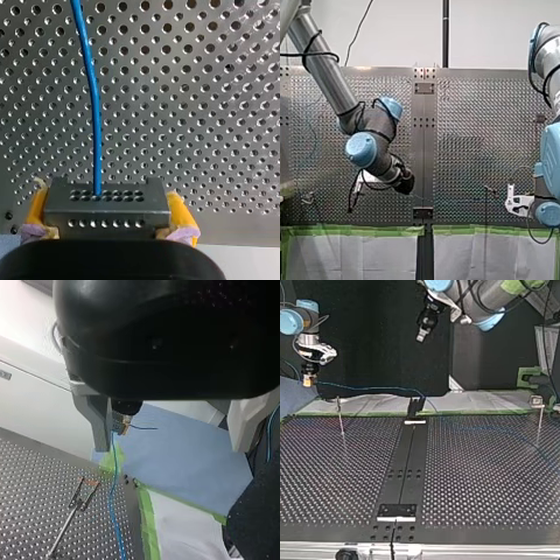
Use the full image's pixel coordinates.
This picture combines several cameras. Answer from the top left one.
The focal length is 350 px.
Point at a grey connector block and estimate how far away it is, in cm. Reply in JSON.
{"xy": [105, 209], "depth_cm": 11.5}
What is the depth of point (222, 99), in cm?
35.8
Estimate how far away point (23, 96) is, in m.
0.384
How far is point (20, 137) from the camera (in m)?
0.416
